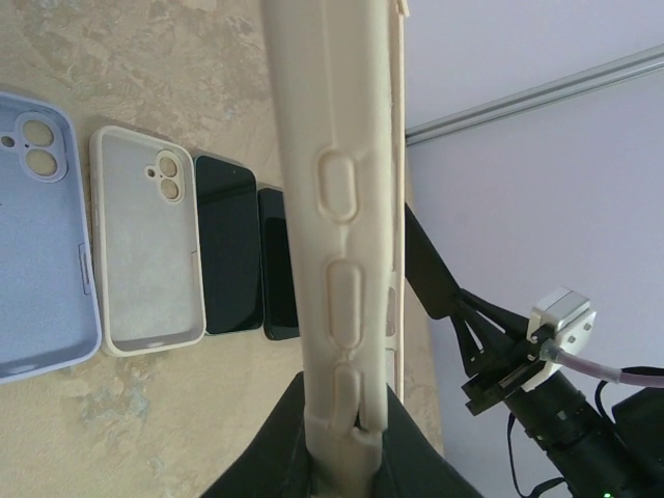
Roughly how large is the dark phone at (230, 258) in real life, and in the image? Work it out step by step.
Real size ≈ 14.5 cm
Opposite edges: (225, 160), (235, 330)
Apparent size = √((235 - 225)² + (330 - 160)²) = 170 px
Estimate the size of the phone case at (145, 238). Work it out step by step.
Real size ≈ 15.1 cm
Opposite edges: (137, 133), (154, 351)
Apparent size = √((154 - 137)² + (351 - 133)²) = 219 px
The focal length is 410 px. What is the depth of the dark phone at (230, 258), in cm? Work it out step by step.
Distance from the camera = focal length × real size / apparent size = 410 × 14.5 / 170 = 35.0 cm
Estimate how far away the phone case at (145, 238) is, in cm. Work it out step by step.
Distance from the camera = focal length × real size / apparent size = 410 × 15.1 / 219 = 28.3 cm
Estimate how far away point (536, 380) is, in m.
0.326
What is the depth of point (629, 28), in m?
0.600
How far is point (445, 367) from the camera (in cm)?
76.2
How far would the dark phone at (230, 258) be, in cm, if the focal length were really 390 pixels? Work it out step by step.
Distance from the camera = focal length × real size / apparent size = 390 × 14.5 / 170 = 33.3 cm
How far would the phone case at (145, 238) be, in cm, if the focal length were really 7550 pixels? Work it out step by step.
Distance from the camera = focal length × real size / apparent size = 7550 × 15.1 / 219 = 520.6 cm
